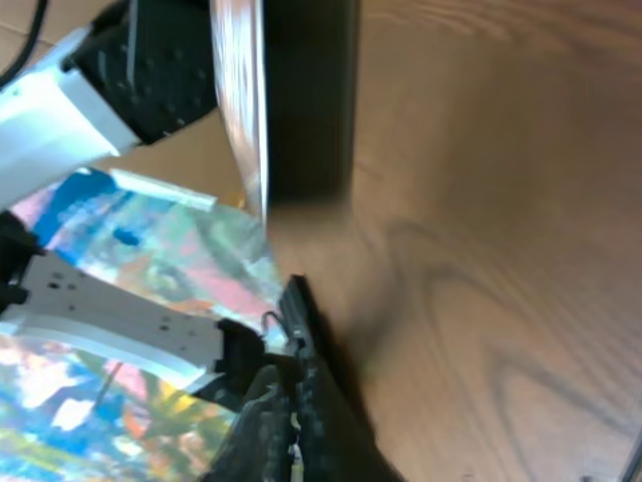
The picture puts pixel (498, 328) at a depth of 343 millimeters.
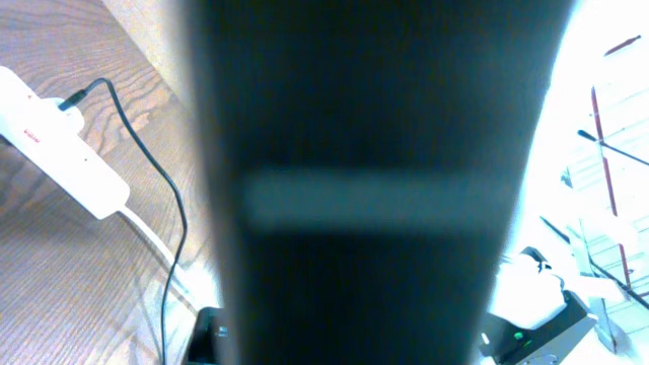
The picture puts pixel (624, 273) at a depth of 3023 millimeters.
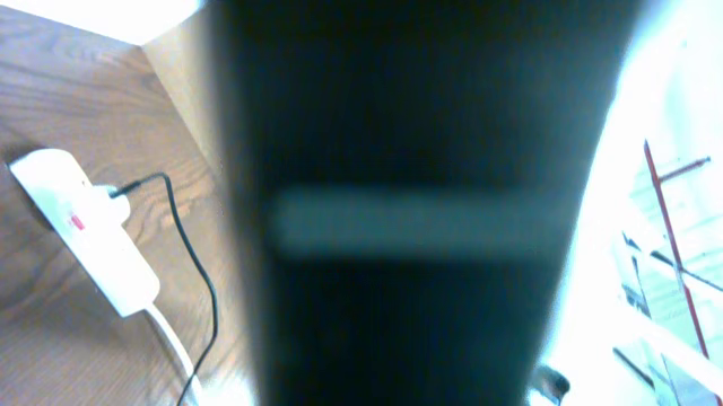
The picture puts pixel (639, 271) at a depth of 2970 millimeters.
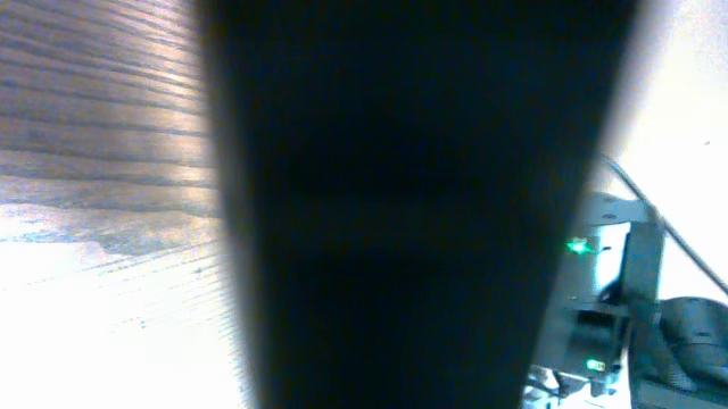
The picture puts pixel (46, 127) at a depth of 149 millimeters.
